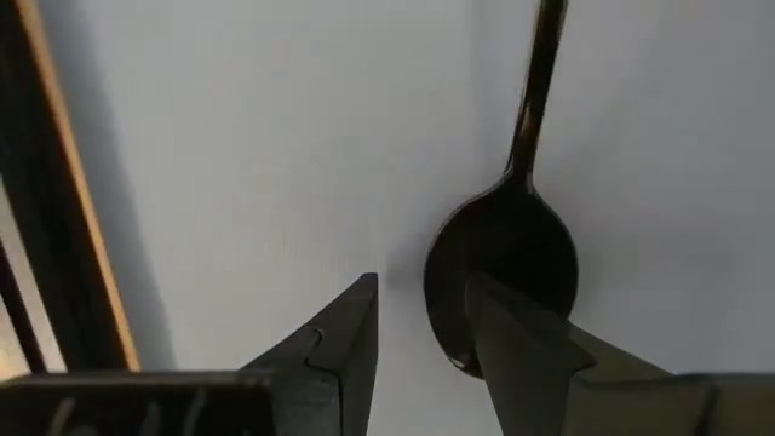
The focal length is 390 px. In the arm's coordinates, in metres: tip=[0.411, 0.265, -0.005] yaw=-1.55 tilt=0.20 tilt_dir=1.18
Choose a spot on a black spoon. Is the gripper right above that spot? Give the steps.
Black spoon: pixel (506, 242)
Where the gripper would land: (427, 290)
Gap right in the picture ≈ 0.020 m
Gap up in the picture ≈ 0.016 m
Picture right, in the arm's axes = (cos(yaw), sin(yaw)) = (cos(-1.55), sin(-1.55)) = (0.021, -1.000)
Picture up, in the arm's axes = (-sin(yaw), cos(yaw)) = (1.000, 0.021)
Move = gap right × picture right + gap up × picture up = 0.020 × (0.021, -1.000) + 0.016 × (1.000, 0.021) = (0.016, -0.020) m
Goal = tip + move = (0.411, 0.265) + (0.016, -0.020) = (0.427, 0.245) m
Length of the move = √(0.016² + (-0.020)²) = 0.026 m
Lined up (within 0.02 m)? 0.026 ≥ 0.02, so no
